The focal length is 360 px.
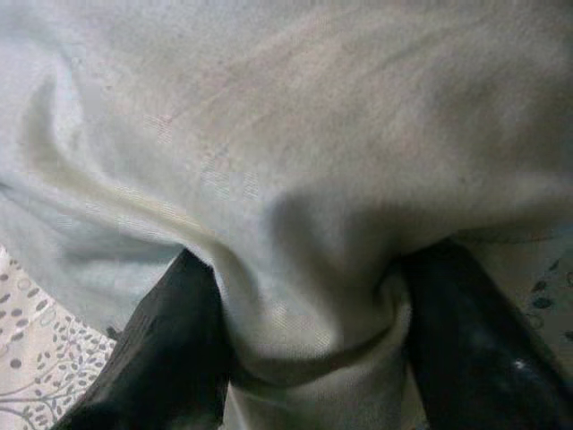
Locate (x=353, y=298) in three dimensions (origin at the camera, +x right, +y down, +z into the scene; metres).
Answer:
(0.012, 0.016, 0.066)

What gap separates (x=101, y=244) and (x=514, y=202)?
0.090m

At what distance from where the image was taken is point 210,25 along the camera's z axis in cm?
6.5

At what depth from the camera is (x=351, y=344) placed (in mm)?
67

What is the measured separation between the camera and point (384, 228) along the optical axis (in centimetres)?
6.1

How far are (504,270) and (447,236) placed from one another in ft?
0.082

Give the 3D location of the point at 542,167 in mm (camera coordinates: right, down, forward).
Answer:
(43, -7, 62)

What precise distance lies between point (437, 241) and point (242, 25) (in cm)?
5.3

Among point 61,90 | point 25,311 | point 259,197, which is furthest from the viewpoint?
point 25,311

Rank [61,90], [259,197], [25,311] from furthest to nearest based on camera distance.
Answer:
[25,311] > [61,90] > [259,197]

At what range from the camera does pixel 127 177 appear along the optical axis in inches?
2.83

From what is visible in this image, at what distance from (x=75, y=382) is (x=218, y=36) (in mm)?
218

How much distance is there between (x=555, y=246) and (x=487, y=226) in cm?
2.6

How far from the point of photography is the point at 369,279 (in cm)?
6.7

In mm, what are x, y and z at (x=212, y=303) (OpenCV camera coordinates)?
(-14, 17, 66)

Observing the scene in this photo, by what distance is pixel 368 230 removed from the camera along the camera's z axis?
0.060 m

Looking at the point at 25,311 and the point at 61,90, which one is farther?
the point at 25,311

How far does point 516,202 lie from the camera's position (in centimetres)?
6.3

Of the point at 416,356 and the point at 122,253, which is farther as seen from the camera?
the point at 122,253

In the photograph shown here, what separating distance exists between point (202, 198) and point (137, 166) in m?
0.017

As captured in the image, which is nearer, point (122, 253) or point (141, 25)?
point (141, 25)

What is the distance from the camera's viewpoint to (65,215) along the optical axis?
0.279ft

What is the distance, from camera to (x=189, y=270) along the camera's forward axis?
0.069 metres
